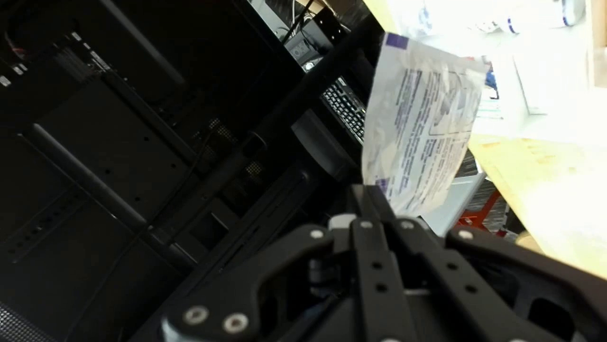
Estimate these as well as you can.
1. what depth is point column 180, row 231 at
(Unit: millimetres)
Around 709 millimetres
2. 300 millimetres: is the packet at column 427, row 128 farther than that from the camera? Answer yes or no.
No
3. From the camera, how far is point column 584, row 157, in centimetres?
Around 37.4 centimetres
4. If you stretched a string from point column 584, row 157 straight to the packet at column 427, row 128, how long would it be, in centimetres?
Around 30.7 centimetres
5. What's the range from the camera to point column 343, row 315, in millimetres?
Around 87 millimetres
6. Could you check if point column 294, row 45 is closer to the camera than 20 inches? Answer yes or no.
No
